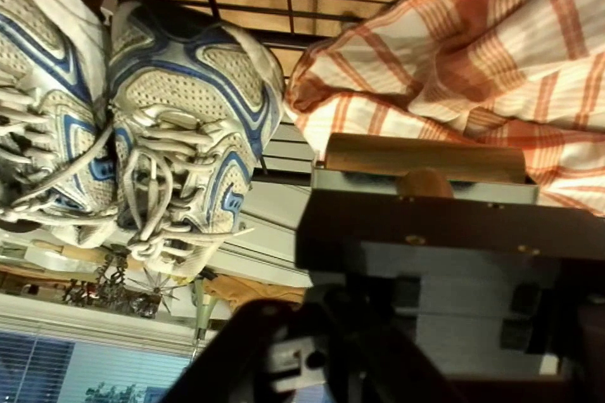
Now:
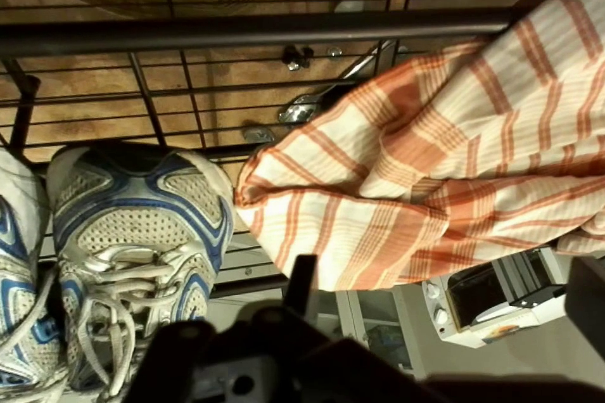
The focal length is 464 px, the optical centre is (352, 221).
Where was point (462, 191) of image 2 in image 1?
[524, 135]
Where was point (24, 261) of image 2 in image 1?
[86, 103]
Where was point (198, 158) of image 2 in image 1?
[245, 37]
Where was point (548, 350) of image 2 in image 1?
out of view
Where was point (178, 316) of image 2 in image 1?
[215, 189]
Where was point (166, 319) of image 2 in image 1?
[202, 186]
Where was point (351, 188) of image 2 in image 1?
[403, 103]
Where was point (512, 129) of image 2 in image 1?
[601, 75]
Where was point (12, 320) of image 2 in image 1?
[73, 152]
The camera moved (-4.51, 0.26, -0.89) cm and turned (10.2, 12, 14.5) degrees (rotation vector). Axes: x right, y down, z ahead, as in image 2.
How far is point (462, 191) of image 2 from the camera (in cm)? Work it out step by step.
In image 1: (524, 135)
Lens distortion: small
Without the rotation = (524, 135) rotated by (-10.2, -12, -14.5) degrees = (404, 195)
Shift in x = 404 - 462 = -58 px
Pixels from centre = 404 - 352 = 52 px
Depth = (focal length * move right - pixels from centre * move ahead) / shift = (464 * (-4.51) - 52 * (-0.89)) / (-58) = (-2092.64 - (-46.28)) / (-58) = -2046.36 / (-58) = 35.3 cm
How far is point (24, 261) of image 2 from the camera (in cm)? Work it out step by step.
In image 1: (86, 103)
Lens distortion: small
Without the rotation = (86, 103) rotated by (-10.2, -12, -14.5) degrees = (-71, 268)
Shift in x = -71 - 24 = -95 px
Pixels from centre = -71 - 352 = -423 px
Depth = (focal length * move right - pixels from centre * move ahead) / shift = (464 * (-4.51) - (-423) * (-0.89)) / (-95) = (-2092.64 - 376.47) / (-95) = -2469.11 / (-95) = 26.0 cm
